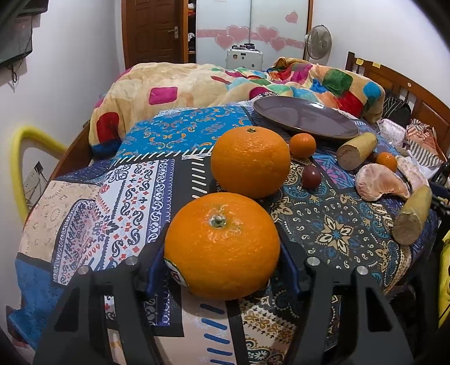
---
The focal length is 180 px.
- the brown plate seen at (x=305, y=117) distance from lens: 29 cm
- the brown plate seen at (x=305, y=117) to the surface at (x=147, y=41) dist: 259 cm
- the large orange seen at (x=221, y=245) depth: 7 cm
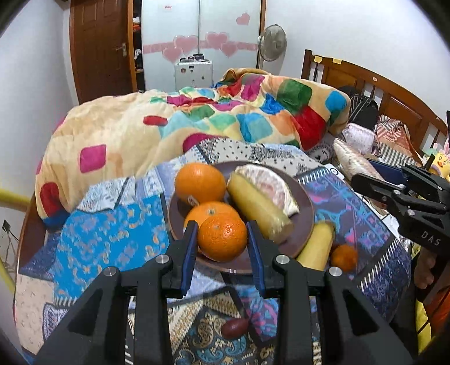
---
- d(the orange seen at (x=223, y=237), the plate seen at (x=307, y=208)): 17 cm
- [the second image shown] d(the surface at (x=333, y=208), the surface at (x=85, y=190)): 56 cm
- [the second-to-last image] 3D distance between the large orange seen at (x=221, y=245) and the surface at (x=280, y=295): 6 cm
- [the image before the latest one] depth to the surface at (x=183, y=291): 9 cm
